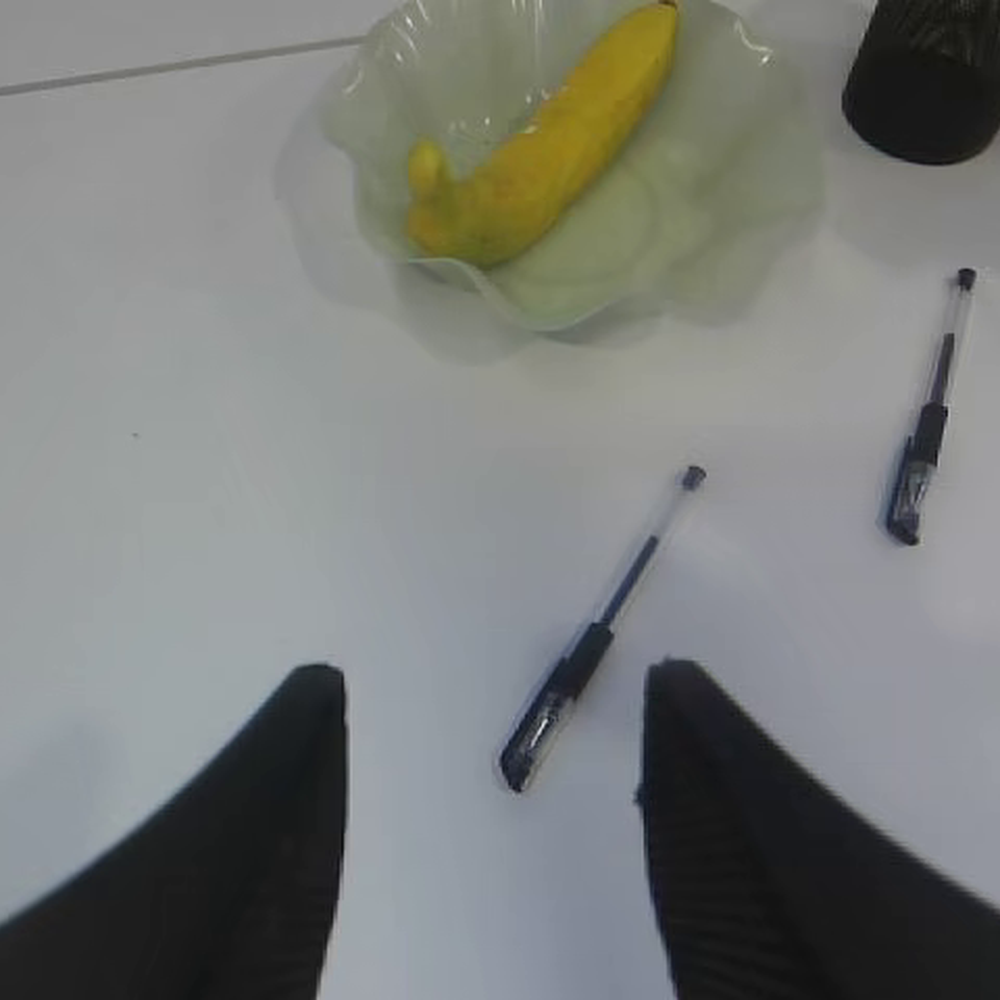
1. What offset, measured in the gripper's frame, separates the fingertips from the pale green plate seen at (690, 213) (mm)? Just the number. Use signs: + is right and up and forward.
(+97, +9, +401)
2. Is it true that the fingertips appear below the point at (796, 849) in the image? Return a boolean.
false
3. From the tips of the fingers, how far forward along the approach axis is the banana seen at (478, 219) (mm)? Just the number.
335
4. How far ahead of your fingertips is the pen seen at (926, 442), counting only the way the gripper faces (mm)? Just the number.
300
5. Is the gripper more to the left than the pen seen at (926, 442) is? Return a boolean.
true
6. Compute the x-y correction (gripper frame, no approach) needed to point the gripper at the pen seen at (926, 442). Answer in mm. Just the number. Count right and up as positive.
(+181, -71)
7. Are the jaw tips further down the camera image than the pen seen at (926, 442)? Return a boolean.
true
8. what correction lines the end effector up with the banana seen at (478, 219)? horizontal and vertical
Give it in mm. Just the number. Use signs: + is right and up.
(-4, +15)
